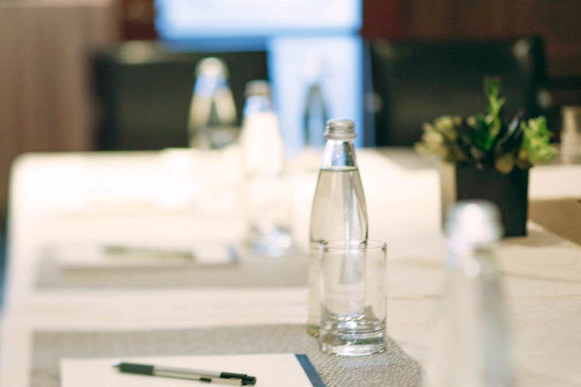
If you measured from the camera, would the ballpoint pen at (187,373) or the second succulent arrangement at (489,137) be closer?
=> ballpoint pen
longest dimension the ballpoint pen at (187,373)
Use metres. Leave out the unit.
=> 0.14
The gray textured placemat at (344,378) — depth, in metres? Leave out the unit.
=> 1.60
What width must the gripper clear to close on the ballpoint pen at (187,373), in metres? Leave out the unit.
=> 0.01
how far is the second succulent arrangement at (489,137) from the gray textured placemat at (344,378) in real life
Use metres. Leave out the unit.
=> 0.65
